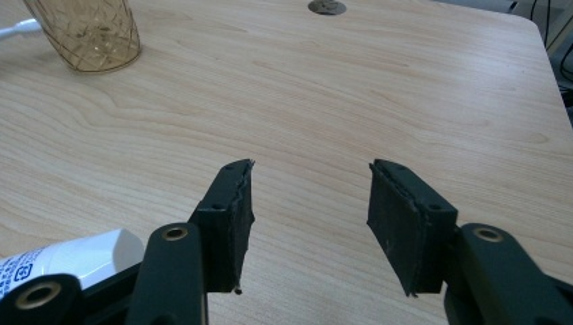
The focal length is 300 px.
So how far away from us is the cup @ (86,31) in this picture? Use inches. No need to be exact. Somewhere near 10 inches.
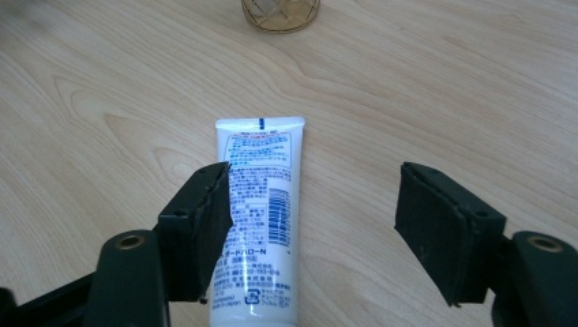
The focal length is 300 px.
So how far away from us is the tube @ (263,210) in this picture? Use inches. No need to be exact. Somewhere near 6 inches.
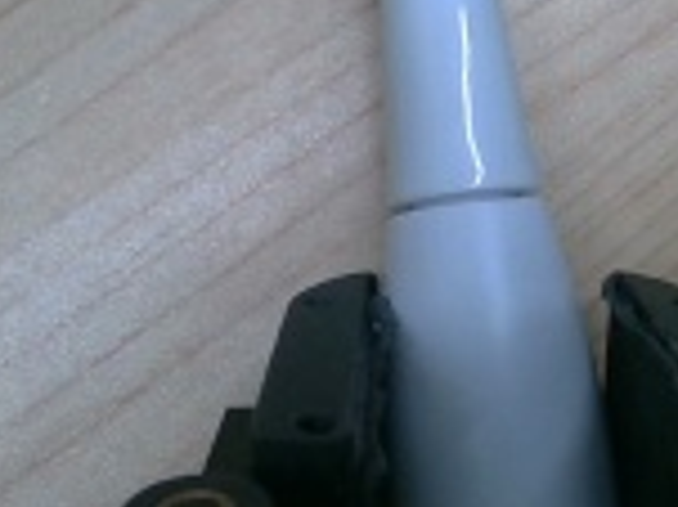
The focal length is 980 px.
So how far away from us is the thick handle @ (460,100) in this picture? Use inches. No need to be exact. Somewhere near 4 inches.
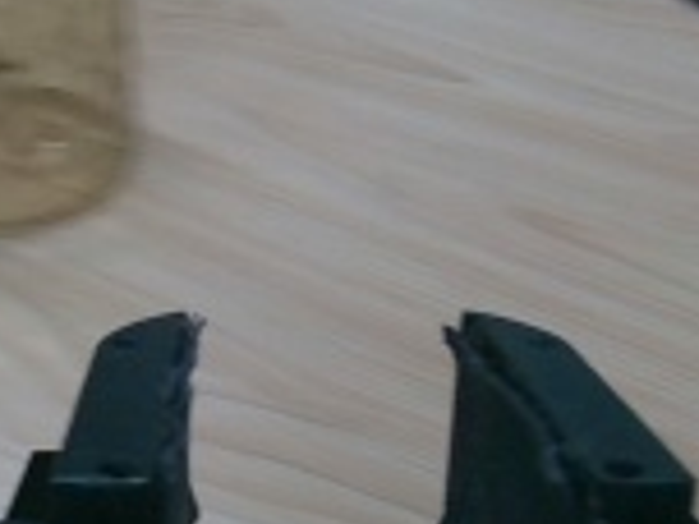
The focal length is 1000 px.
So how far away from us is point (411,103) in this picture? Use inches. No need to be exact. Somewhere near 13 inches.
